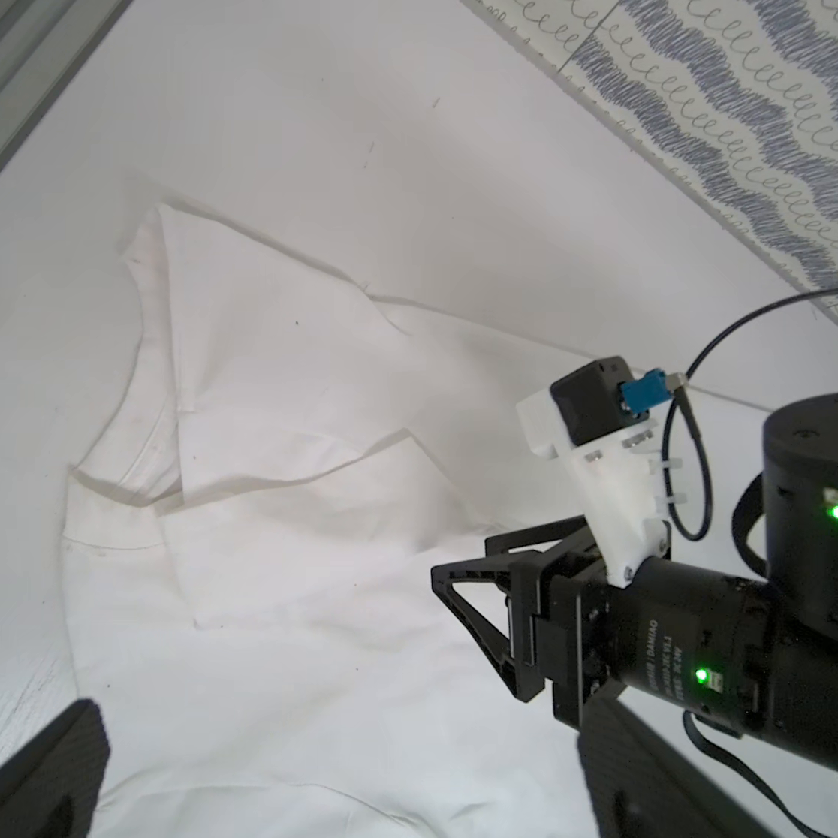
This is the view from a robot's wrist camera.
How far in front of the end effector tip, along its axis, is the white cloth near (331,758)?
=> 0.138 meters along the approach axis.
